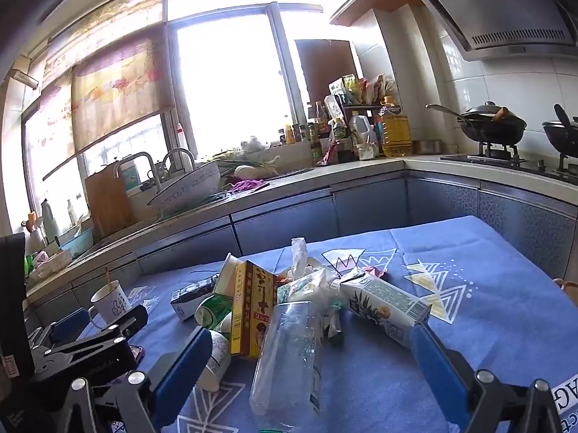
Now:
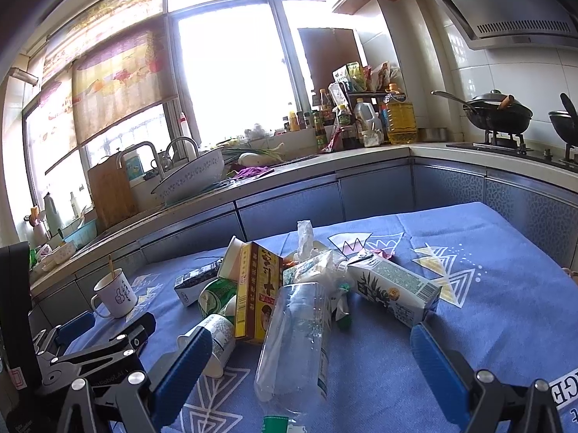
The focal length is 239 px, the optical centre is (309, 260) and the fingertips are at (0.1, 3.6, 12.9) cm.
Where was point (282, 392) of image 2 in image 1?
[276, 407]
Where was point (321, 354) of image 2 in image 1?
[313, 371]
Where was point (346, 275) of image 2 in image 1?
[338, 294]
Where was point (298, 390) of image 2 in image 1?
[292, 404]
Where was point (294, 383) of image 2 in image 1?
[288, 398]
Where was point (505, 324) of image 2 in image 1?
[495, 339]
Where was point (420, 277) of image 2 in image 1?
[411, 296]
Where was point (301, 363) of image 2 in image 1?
[294, 379]
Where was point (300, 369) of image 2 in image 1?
[293, 385]
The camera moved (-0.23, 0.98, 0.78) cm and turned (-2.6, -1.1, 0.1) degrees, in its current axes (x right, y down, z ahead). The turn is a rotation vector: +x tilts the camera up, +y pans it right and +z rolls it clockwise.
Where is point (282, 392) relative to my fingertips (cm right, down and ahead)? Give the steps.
In image 1: (276, 407)
Lens distortion: too large to triangulate
Depth ~ 16.9 cm
Right of the camera ~ -2.2 cm
Down from the camera ~ 10.6 cm
From the fingertips = (right, down, depth) - fingertips = (-2.2, 10.6, 16.9) - (0.1, 3.6, 12.9) = (-2.3, 7.0, 4.0) cm
Between the fingers? no
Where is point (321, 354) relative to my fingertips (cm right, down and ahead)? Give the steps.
In image 1: (313, 371)
Lens distortion: small
Corrected for the turn = (313, 371) rotated by (2.6, 1.1, -0.1) degrees = (318, 358)
Parallax in y = 358 - 354 = 4 px, too small to triangulate
Depth ~ 19.8 cm
Right of the camera ~ 1.0 cm
Down from the camera ~ 8.2 cm
From the fingertips = (right, down, depth) - fingertips = (1.0, 8.2, 19.8) - (0.1, 3.6, 12.9) = (0.9, 4.6, 6.9) cm
Between the fingers? no
